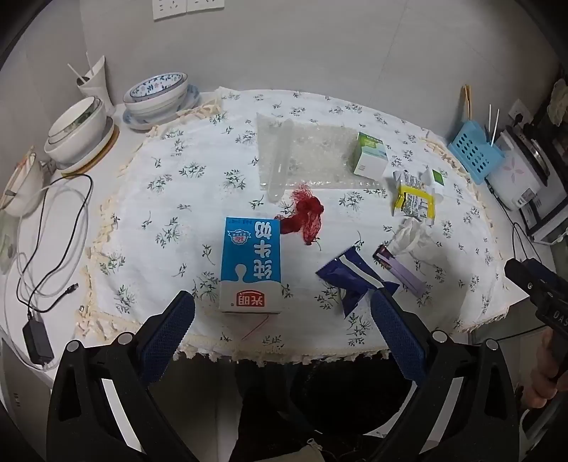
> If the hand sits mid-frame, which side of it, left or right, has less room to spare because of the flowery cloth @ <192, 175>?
Left
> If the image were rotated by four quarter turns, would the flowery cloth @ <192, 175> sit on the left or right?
Left
